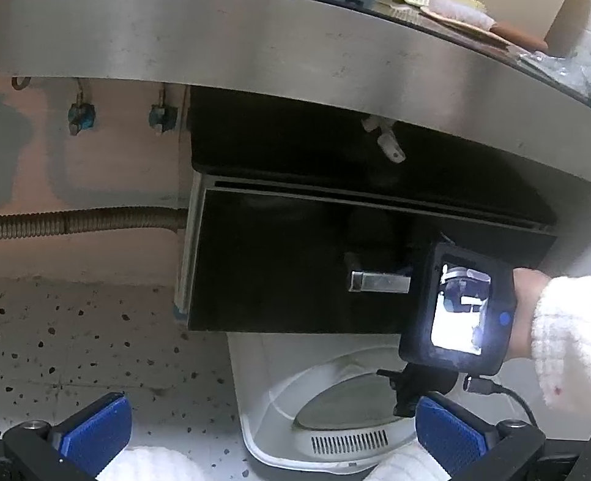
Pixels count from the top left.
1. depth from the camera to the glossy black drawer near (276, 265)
50.4 centimeters
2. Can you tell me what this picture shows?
It shows the space beneath a metal-edged counter, with a dark drawer unit, a white plastic object below it, and a hand by a small device with a lit screen.
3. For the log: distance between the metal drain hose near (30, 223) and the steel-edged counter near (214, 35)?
53.6 centimeters
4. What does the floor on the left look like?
It is a pale grey floor with scattered dark specks.
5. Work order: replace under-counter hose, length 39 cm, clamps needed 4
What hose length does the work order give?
The work order gives a hose length of 39 cm.
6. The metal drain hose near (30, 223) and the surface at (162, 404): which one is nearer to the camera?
the metal drain hose near (30, 223)
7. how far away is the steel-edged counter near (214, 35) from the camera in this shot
26.8 centimeters
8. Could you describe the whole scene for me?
A metal-edged counter runs across the top, with a dark drawer unit and a ribbed hose beneath it. On the right, a hand in a fluffy white sleeve is at a black device with a lit screen and a cable. Below are a white plastic object and two blue-padded gripper parts at the bottom edge.
